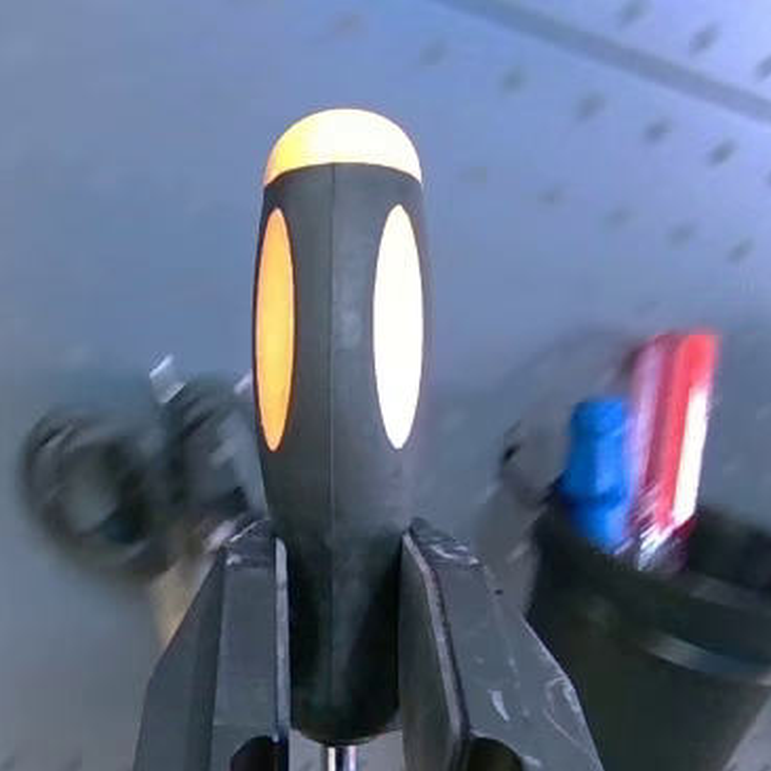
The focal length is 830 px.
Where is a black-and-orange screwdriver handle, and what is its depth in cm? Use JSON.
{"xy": [342, 287], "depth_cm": 10.6}
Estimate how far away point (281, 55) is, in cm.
20.0
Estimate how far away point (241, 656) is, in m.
0.091
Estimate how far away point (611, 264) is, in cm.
25.4
